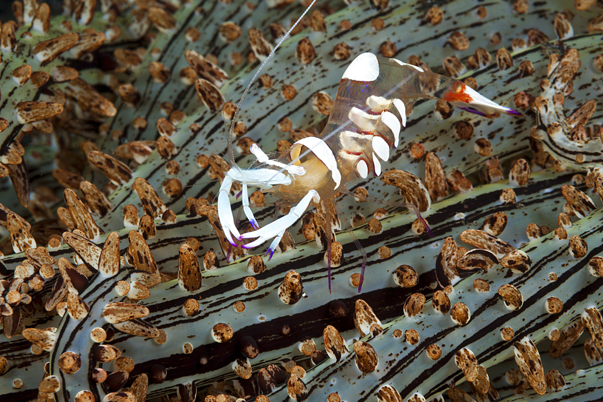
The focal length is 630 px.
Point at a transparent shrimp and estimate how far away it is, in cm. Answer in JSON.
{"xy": [346, 142], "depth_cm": 4.7}
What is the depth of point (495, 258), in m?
0.044
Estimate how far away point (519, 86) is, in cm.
5.2
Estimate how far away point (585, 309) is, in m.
0.044
